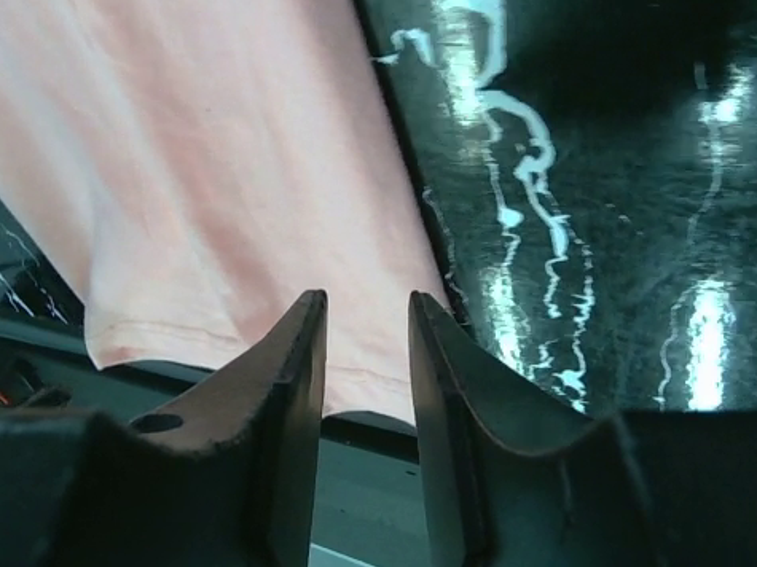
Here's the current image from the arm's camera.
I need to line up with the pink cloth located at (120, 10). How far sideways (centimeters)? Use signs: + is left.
+8.3
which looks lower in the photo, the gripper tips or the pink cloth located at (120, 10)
The gripper tips.
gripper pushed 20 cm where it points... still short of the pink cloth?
No.
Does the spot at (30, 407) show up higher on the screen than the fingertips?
No.
